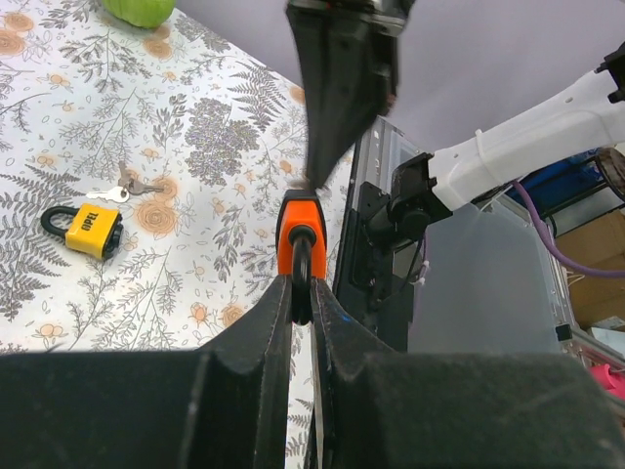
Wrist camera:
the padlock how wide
1.8 inches
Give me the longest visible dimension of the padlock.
2.8 inches
